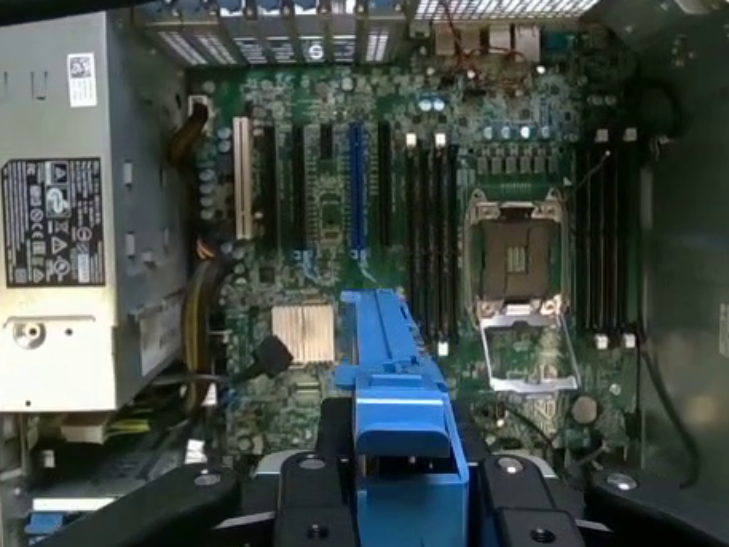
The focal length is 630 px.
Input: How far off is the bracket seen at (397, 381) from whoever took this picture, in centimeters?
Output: 13.3 cm.
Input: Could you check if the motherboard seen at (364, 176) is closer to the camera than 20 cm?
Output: No.
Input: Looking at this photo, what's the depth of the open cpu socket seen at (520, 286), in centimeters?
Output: 46.7 cm.
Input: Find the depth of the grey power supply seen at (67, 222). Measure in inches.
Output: 12.1 in.
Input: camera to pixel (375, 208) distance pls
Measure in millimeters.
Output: 459 mm.
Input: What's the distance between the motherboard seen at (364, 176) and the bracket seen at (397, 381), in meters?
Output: 0.338 m.
